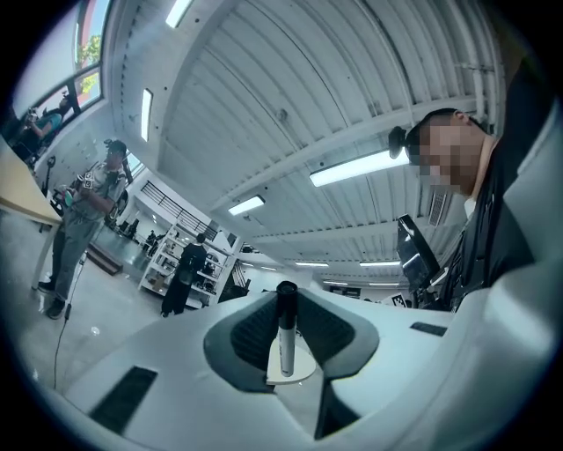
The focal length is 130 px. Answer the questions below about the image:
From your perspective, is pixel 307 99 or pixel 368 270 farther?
pixel 368 270

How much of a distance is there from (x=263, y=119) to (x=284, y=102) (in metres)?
0.353

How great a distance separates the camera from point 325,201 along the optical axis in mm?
2345

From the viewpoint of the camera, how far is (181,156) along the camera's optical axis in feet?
7.440

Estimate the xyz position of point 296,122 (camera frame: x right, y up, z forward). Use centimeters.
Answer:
(16.6, 118.9, 136.6)

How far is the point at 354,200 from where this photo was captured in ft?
6.889

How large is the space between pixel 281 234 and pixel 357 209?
7.717ft

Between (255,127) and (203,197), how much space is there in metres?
2.873

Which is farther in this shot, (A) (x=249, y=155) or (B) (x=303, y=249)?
(B) (x=303, y=249)

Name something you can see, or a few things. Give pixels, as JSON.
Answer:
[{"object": "marker", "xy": [287, 328]}]

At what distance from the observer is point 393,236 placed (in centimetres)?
248.0

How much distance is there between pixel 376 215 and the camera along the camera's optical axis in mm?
2193

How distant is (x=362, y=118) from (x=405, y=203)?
1.579 meters

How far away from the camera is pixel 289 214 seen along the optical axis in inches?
119.62

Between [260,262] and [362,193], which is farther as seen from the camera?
[260,262]

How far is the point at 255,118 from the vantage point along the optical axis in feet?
4.693

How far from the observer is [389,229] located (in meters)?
2.145

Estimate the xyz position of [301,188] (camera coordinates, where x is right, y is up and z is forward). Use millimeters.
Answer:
(317, 594, 2247)
